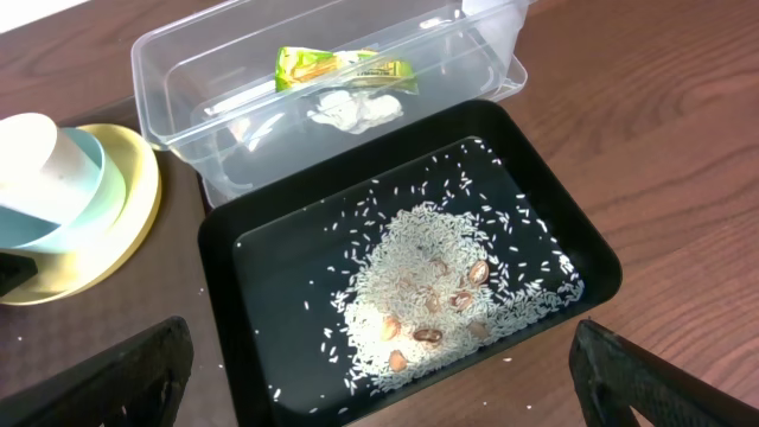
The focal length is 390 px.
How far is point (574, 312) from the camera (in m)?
0.268
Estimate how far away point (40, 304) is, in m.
0.331
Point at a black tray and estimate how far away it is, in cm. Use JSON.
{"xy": [269, 242], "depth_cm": 32.9}
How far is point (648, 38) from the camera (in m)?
0.373
